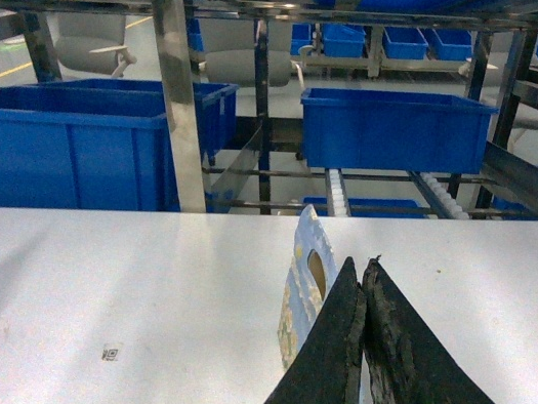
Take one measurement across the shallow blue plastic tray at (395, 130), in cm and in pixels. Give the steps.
Real span: about 43.8 cm
Opposite edges: (303, 127), (485, 134)
Span in the image = sqrt((485 - 303)^2 + (134 - 127)^2) = 182 px
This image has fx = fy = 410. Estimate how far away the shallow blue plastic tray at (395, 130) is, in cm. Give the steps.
Distance from the camera = focal length * real span / span in the image = 410 * 43.8 / 182 = 98.7 cm
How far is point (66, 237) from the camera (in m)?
0.546
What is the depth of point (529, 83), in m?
1.103
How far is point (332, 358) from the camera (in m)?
0.068
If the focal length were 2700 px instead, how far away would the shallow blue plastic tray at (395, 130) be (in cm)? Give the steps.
Distance from the camera = focal length * real span / span in the image = 2700 * 43.8 / 182 = 649.8 cm
